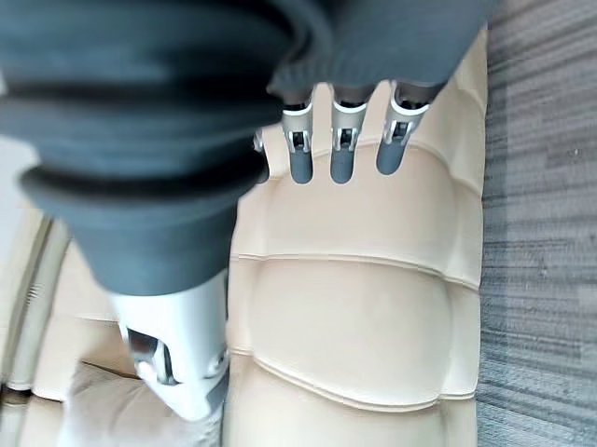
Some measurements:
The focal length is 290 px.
If I drew a straight line from the spot at (545,230) to the spot at (561,211), how long would it be? Give it in cm. No need to be exact. about 4 centimetres
Need the closer of the spot at (455,54) and the spot at (561,211) to the camera. the spot at (455,54)
Does the spot at (191,265) lie beyond 4 centimetres of the camera? Return a boolean. true
How far off is the spot at (499,214) from whoever took this picture? Give it in cm. No need to be exact. about 63 centimetres
What's the camera's distance to the spot at (545,230)? Give it in cm. No need to be exact. about 57 centimetres
How far does the camera sit from the spot at (392,163)? Give it in cm. No need to be exact. about 18 centimetres
How far are the spot at (191,265) and the spot at (455,54) from each other? Give it in cm. No need to be exact. about 8 centimetres
